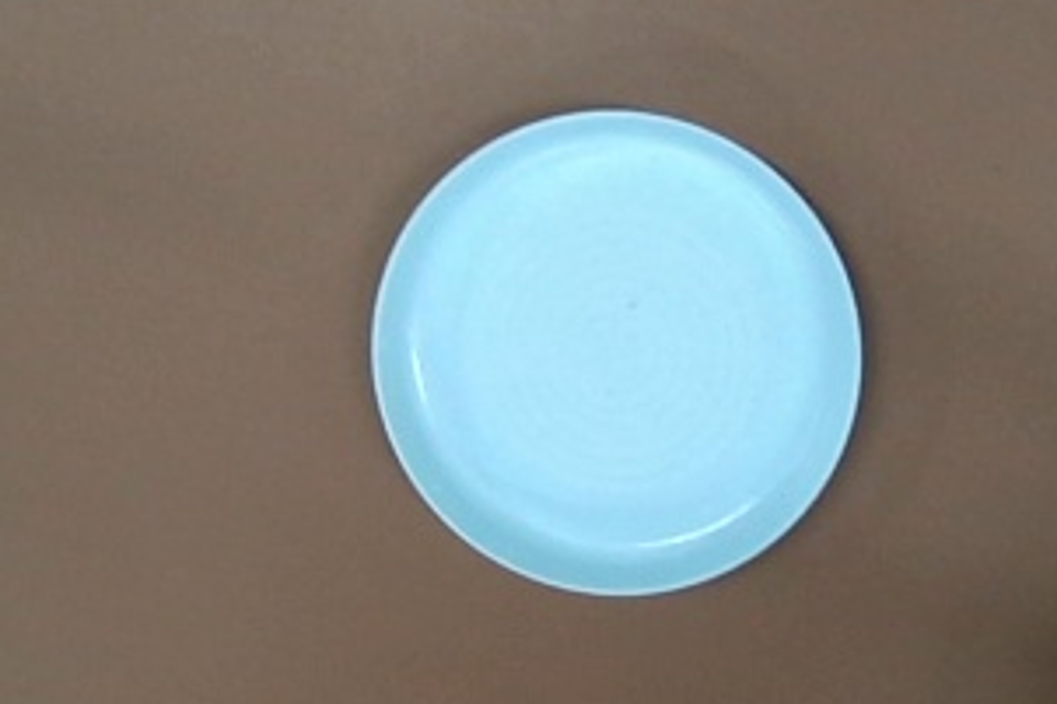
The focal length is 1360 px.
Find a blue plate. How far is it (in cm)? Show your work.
Pixel: (610, 344)
Endpoints: (443, 179), (792, 528)
Span in pixels = √((792 - 443)² + (528 - 179)²) = 494 px
Real span ≈ 18.8 cm
Depth = focal length × real span / span in pixels = 1360 × 18.8 / 494 = 51.8 cm
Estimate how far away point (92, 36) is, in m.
0.527
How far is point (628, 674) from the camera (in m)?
0.564
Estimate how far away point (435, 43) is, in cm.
51.4
